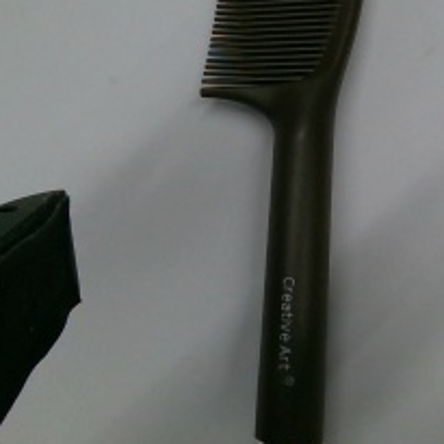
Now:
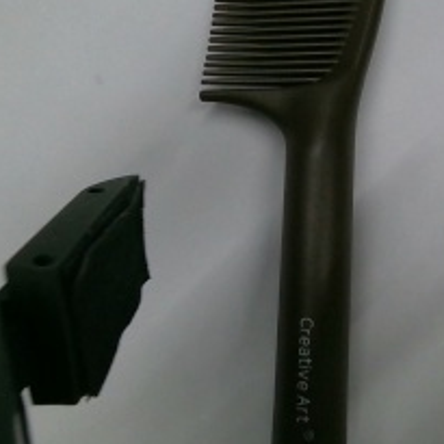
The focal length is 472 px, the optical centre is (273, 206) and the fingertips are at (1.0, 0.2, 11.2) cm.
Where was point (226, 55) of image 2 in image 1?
[223, 53]
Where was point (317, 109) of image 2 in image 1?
[301, 102]
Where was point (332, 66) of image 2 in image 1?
[317, 60]
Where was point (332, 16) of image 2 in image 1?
[317, 13]
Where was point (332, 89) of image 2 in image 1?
[315, 84]
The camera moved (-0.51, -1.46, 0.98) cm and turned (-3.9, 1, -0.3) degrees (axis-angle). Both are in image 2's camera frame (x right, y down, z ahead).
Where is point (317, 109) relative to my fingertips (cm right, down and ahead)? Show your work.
In image 1: (301, 102)
Lens distortion: small
With the camera's turn undone = (301, 102) rotated by (3.9, -1, 0.3) degrees = (294, 68)
Shift in y = 68 - 109 = -41 px
Pixels from centre = 68 - 206 = -138 px
Depth = (focal length × move down - pixels from centre × move ahead) / shift = (472 × (-1.46) - (-138) × 0.98) / (-41) = (-689.12 - (-135.24)) / (-41) = -553.88 / (-41) = 13.5 cm
Right of the camera = (x - centre x) × depth / focal length = (317 - 273) × 13.5 / 472 = 1.3 cm
Down from the camera = (y - centre y) × depth / focal length = (109 - 206) × 13.5 / 472 = -2.8 cm
From the fingertips = (right, down, depth) - fingertips = (1.3, -2.8, 13.5) - (1.0, 0.2, 11.2) = (0.3, -3.0, 2.3) cm
Between the fingers? no
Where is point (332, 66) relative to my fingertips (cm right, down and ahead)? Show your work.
In image 1: (317, 60)
Lens distortion: small
With the camera's turn undone = (317, 60) rotated by (3.9, -1, 0.3) degrees = (311, 24)
Shift in y = 24 - 66 = -42 px
Pixels from centre = 24 - 206 = -182 px
Depth = (focal length × move down - pixels from centre × move ahead) / shift = (472 × (-1.46) - (-182) × 0.98) / (-42) = (-689.12 - (-178.36)) / (-42) = -510.76 / (-42) = 12.2 cm
Right of the camera = (x - centre x) × depth / focal length = (332 - 273) × 12.2 / 472 = 1.5 cm
Down from the camera = (y - centre y) × depth / focal length = (66 - 206) × 12.2 / 472 = -3.6 cm
From the fingertips = (right, down, depth) - fingertips = (1.5, -3.6, 12.2) - (1.0, 0.2, 11.2) = (0.5, -3.8, 1.0) cm
Between the fingers? no
